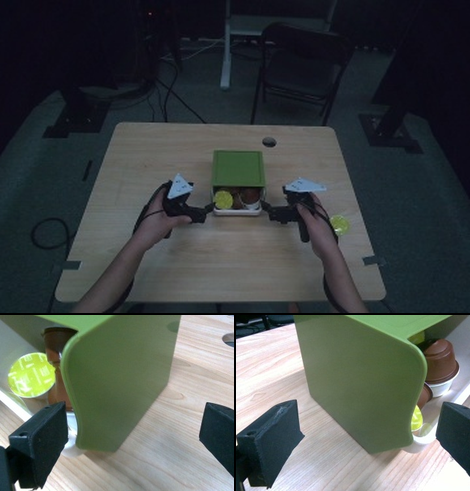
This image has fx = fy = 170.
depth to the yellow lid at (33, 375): 16.4 centimetres
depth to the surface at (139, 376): 13.5 centimetres
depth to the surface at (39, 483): 6.6 centimetres
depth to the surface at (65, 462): 16.9 centimetres
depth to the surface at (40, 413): 7.8 centimetres
